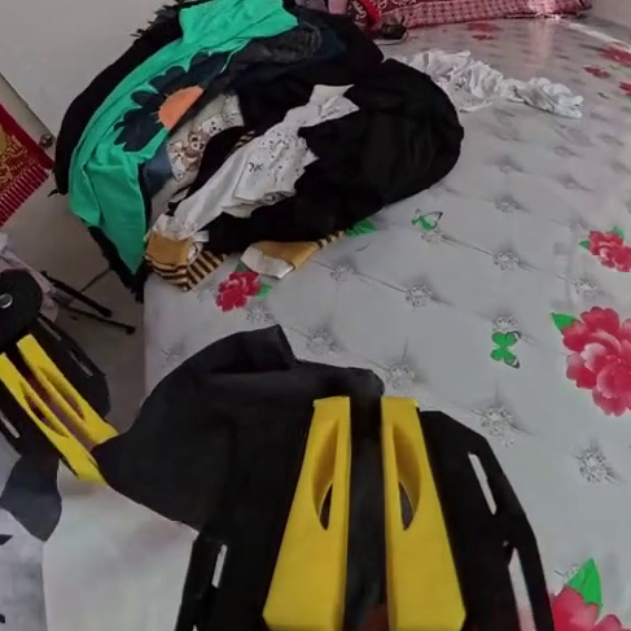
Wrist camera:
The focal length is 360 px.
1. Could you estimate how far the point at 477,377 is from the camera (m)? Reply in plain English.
Along the camera's viewing axis, the point at 477,377 is 0.389 m out.
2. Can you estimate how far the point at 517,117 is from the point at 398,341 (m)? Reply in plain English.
A straight line from the point at 398,341 to the point at 517,117 would be 0.643 m long.
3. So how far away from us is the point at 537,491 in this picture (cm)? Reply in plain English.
Measured from the camera, the point at 537,491 is 29.5 cm away.
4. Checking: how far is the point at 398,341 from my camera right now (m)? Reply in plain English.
The point at 398,341 appears at a camera distance of 0.447 m.
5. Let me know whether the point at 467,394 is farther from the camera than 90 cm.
No.
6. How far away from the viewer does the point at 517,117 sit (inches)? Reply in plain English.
The z-distance from the camera to the point at 517,117 is 27.3 in.
